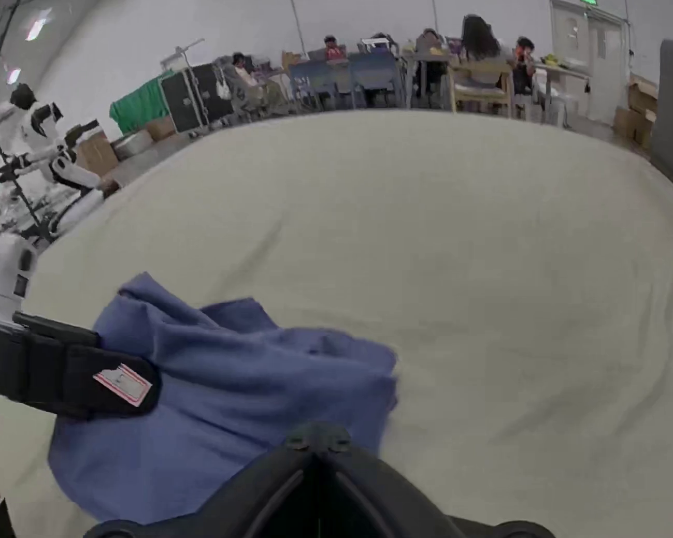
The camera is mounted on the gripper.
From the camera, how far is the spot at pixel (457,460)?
Maybe 0.17 meters.
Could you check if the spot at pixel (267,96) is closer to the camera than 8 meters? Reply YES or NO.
YES
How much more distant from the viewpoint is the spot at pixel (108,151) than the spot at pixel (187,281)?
My estimate is 4.69 meters.
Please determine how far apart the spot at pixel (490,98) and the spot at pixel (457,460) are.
Estimated: 2.90 meters.
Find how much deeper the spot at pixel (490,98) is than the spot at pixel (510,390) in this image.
My estimate is 1.95 meters.
